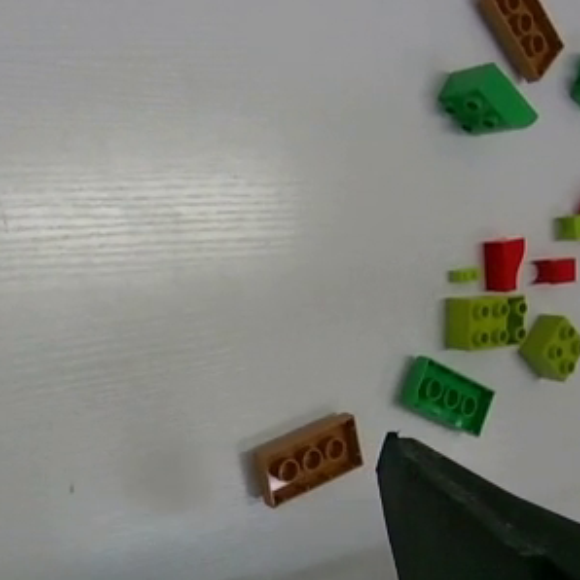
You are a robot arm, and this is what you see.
Reading the picture downward from its upper edge, which comes last, the green brick at <481, 100> or the small red lego at <503, 255>?
A: the green brick
B: the small red lego
B
Which way should the small red lego at <503, 255> be pushed to move it toward the nearest side edge of the photo, left or right?
A: left
B: right
B
